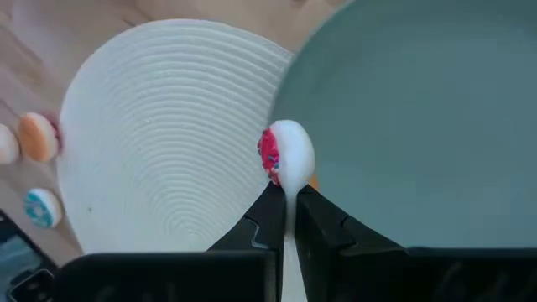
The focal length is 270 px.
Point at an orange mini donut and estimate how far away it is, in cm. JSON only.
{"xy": [39, 145], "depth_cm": 26.4}
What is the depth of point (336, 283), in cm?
6.1
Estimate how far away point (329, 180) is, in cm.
17.3
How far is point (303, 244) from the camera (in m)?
0.087
